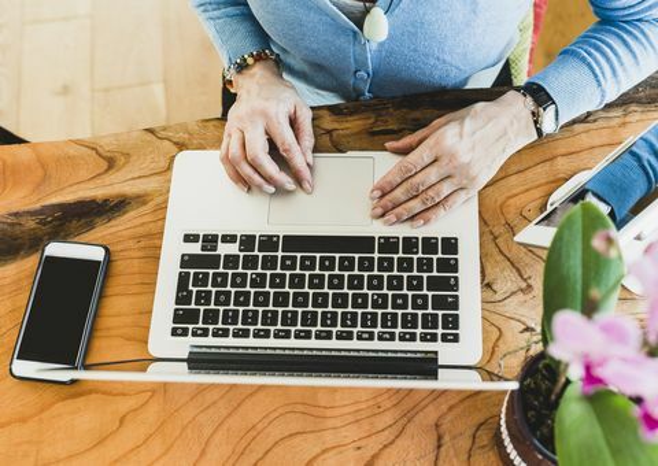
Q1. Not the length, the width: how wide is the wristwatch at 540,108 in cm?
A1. 2.6

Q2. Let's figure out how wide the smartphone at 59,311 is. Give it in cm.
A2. 6.7

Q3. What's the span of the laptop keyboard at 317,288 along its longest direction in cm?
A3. 26.9

